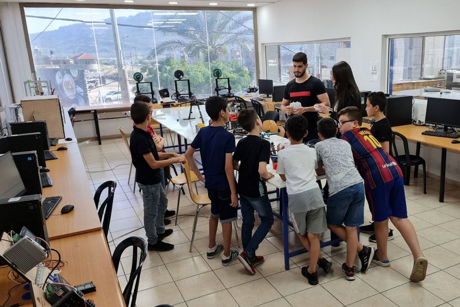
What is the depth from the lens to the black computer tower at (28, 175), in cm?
292.6
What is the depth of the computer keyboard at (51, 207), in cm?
287.3
